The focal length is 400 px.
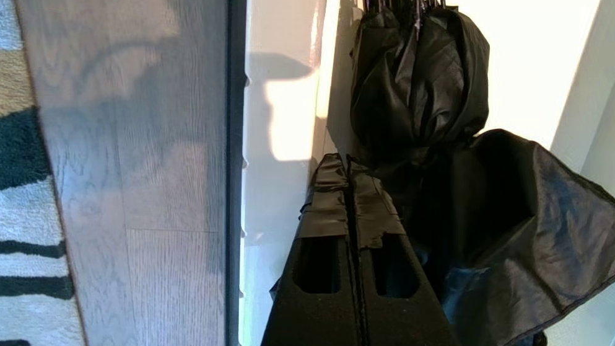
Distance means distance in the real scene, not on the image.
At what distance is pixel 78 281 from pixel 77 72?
301 mm

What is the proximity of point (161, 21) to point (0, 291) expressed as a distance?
0.45 metres

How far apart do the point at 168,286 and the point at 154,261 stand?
4.8 centimetres

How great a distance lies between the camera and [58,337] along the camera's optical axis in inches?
23.64

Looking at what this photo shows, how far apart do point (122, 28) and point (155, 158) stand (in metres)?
0.16

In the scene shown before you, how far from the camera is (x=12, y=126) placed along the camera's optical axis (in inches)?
18.78

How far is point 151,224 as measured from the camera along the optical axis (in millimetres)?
554

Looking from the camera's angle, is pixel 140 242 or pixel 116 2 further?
pixel 140 242

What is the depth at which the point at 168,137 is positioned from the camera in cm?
51.3

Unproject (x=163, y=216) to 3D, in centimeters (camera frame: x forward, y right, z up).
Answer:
(55.2, -20.2, -6.1)

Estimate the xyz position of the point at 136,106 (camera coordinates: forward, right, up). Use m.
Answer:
(0.495, -0.213, 0.082)

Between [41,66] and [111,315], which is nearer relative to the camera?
[41,66]

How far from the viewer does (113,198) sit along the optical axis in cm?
53.3

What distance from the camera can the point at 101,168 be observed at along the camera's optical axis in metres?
0.52

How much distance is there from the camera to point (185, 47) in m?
0.48

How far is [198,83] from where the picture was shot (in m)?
0.49

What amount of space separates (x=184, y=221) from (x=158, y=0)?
0.926ft

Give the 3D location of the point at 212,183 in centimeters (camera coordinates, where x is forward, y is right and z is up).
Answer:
(54.4, -13.0, -1.4)

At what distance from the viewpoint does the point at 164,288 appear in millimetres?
596

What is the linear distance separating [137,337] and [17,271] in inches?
7.91
